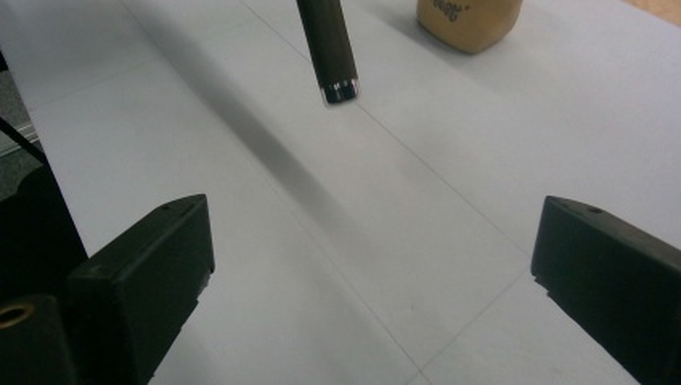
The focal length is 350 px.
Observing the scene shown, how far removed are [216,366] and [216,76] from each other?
21.5cm

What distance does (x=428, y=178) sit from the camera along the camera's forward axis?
0.755 feet

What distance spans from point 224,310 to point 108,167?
0.132 metres

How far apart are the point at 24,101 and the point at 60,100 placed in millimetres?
26

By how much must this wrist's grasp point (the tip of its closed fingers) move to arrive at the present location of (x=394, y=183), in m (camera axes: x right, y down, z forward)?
(0.027, -0.012, 0.116)

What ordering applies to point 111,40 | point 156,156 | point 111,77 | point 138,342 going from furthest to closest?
1. point 111,40
2. point 111,77
3. point 156,156
4. point 138,342

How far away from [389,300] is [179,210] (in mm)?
134

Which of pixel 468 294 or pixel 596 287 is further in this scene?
pixel 468 294

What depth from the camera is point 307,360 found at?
6.81 inches

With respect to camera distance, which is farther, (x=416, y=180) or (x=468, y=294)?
(x=416, y=180)

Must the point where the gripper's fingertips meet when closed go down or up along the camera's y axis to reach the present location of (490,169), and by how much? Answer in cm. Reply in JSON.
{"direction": "up", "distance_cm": 2.2}

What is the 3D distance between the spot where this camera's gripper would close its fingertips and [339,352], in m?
0.097

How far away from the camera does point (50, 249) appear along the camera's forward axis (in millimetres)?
274

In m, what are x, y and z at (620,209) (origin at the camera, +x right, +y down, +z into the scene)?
(0.178, 0.011, 0.219)

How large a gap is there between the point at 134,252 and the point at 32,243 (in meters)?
0.297

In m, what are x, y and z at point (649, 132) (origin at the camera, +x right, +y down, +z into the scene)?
(0.227, -0.044, 0.254)

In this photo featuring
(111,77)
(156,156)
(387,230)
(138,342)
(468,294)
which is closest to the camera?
(138,342)

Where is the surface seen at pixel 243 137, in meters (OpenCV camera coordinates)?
(-0.069, -0.039, 0.248)

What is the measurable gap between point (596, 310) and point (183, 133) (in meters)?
0.251

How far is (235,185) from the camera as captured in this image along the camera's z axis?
227mm

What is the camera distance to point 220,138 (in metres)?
0.247

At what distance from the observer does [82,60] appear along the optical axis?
29.0cm

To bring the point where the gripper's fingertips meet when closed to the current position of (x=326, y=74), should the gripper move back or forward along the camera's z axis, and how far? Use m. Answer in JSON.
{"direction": "forward", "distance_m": 0.042}

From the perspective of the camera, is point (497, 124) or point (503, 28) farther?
point (503, 28)

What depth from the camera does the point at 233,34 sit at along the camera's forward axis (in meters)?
0.311

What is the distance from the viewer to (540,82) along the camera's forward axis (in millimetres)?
281

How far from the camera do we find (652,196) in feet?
0.736
